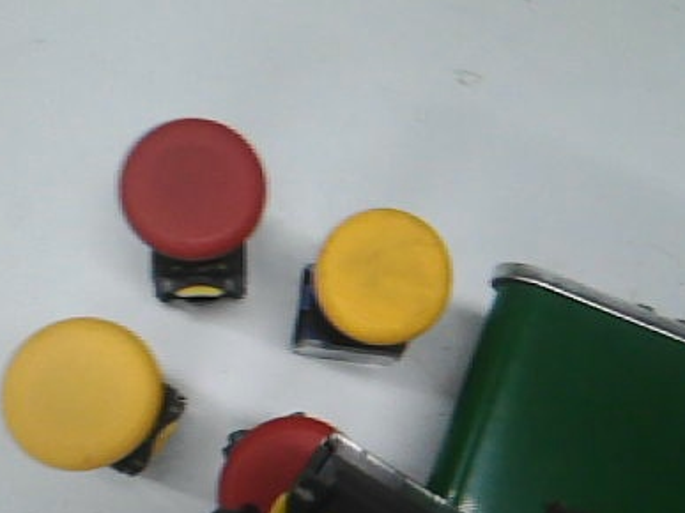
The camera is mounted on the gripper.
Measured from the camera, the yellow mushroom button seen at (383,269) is 9.2in away.
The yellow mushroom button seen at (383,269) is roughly 1.4in across.
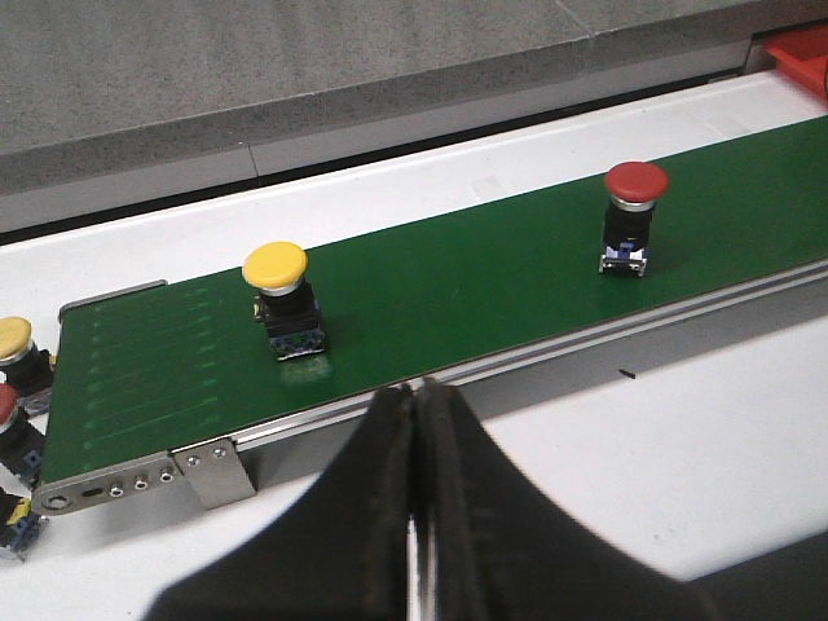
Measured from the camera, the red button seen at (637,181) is 15.7in away.
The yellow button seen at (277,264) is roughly 1.5in across.
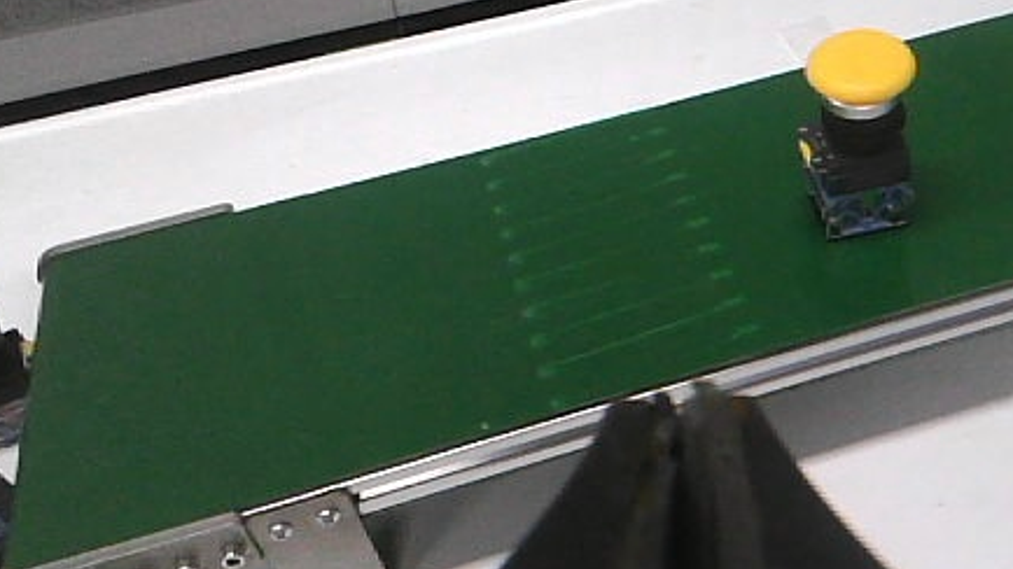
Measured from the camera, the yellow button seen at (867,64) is 15.9in away.
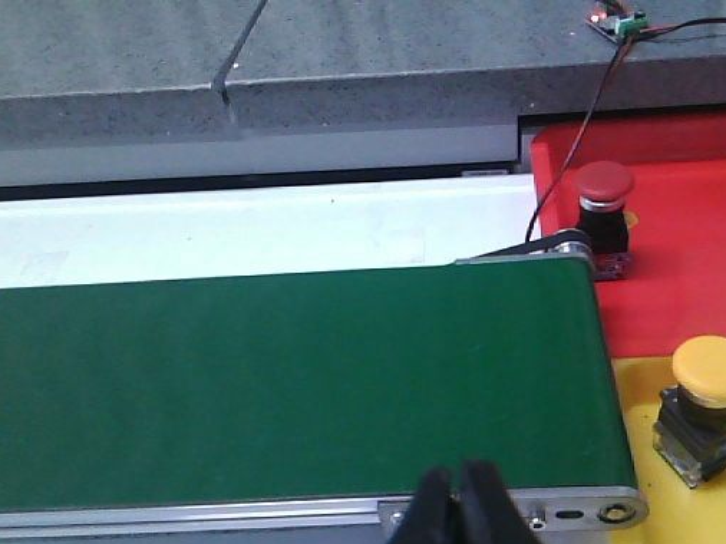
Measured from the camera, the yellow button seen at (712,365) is 12.9in away.
